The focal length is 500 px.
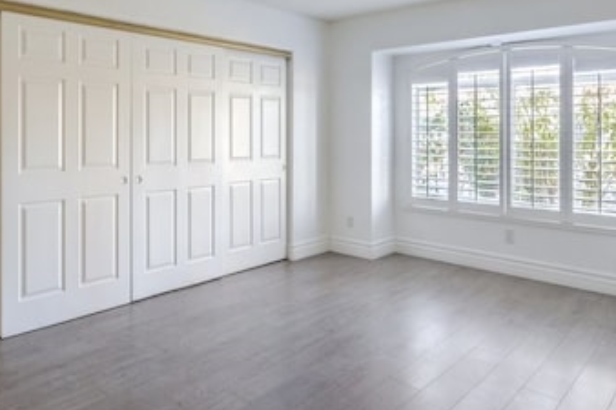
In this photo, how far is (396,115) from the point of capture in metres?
5.90

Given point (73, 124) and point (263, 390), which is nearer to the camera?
point (263, 390)

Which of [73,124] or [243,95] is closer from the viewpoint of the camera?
[73,124]

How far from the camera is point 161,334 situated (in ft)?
11.0

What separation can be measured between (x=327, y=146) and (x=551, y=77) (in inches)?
87.3

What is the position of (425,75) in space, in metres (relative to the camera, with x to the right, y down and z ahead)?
(1.23, -1.44, 5.63)

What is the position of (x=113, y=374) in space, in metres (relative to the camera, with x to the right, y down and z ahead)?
(-1.11, 0.95, 2.78)

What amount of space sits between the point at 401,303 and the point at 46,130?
9.96 ft

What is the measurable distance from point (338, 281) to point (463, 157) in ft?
6.35

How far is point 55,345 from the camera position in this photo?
3.06 meters

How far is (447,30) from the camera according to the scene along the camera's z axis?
4.90 m

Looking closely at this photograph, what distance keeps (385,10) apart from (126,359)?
13.5ft

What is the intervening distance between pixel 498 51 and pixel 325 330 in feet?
11.0

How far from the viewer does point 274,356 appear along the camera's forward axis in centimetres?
319

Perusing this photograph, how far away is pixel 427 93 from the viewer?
5.68 metres

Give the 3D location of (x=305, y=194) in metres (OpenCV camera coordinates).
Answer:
(-0.08, -0.14, 5.55)

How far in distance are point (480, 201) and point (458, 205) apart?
0.72 ft

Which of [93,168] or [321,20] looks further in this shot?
[321,20]

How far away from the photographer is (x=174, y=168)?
4.10 metres

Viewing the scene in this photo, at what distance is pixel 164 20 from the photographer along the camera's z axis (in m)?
3.73

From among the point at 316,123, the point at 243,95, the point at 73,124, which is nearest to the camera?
the point at 73,124

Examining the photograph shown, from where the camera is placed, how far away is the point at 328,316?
3913mm

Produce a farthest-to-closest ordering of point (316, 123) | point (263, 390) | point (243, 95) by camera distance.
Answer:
point (316, 123)
point (243, 95)
point (263, 390)
